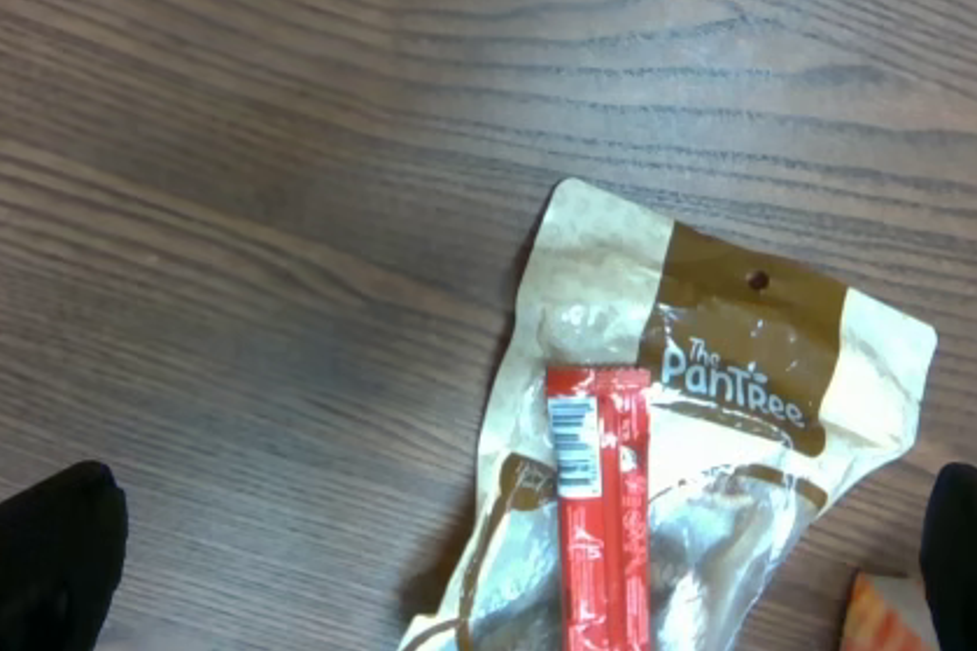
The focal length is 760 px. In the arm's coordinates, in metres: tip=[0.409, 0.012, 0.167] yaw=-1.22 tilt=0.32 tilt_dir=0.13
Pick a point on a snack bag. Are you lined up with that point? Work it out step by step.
Snack bag: pixel (782, 360)
Spot straight below the gripper: (474, 266)
Gap right in the picture ~ 0.103 m
Gap up in the picture ~ -0.029 m
Picture right, in the arm's axes = (cos(yaw), sin(yaw)) = (cos(-1.22), sin(-1.22)) = (0.344, -0.939)
Picture up, in the arm's axes = (-sin(yaw), cos(yaw)) = (0.939, 0.344)
Move = gap right * picture right + gap up * picture up = 0.103 * (0.344, -0.939) + (-0.029) * (0.939, 0.344) = (0.008, -0.107) m
New position = tip + move = (0.409, 0.012) + (0.008, -0.107) = (0.417, -0.095) m
Length of the move = sqrt(0.008**2 + (-0.107)**2) = 0.107 m
Lined up (within 0.02 m)? 0.107 >= 0.02, so no
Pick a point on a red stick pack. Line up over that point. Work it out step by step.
Red stick pack: pixel (595, 395)
Spot straight below the gripper: (474, 266)
Gap right in the picture ~ 0.038 m
Gap up in the picture ~ -0.036 m
Picture right, in the arm's axes = (cos(yaw), sin(yaw)) = (cos(-1.22), sin(-1.22)) = (0.344, -0.939)
Picture up, in the arm's axes = (-sin(yaw), cos(yaw)) = (0.939, 0.344)
Move = gap right * picture right + gap up * picture up = 0.038 * (0.344, -0.939) + (-0.036) * (0.939, 0.344) = (-0.021, -0.048) m
New position = tip + move = (0.409, 0.012) + (-0.021, -0.048) = (0.388, -0.036) m
Length of the move = sqrt((-0.021)**2 + (-0.048)**2) = 0.052 m
Already lined up (within 0.02 m)? 0.052 >= 0.02, so no
